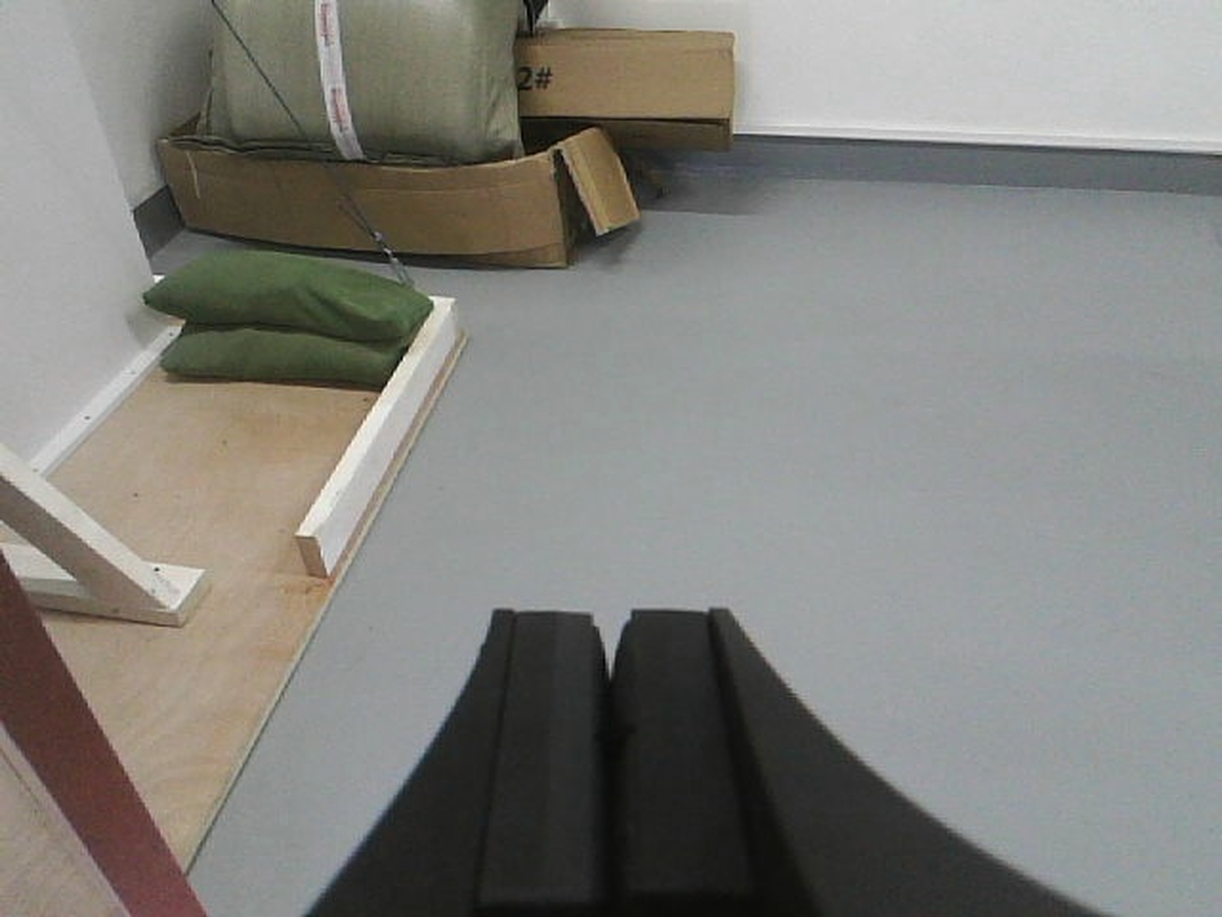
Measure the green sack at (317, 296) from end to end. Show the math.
Real size ≈ 47.3 cm
Edges: (163, 280), (430, 308)
Size in pixels = √((430 - 163)² + (308 - 280)²) = 268 px
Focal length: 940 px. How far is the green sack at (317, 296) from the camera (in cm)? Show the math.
Depth = focal length × real size / size in pixels = 940 × 47.3 / 268 = 165.9 cm
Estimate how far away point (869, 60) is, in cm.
223.6
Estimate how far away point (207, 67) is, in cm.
227.1
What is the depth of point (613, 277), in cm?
204.4
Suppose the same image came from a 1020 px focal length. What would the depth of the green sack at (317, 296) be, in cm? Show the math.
Depth = focal length × real size / size in pixels = 1020 × 47.3 / 268 = 180.0 cm
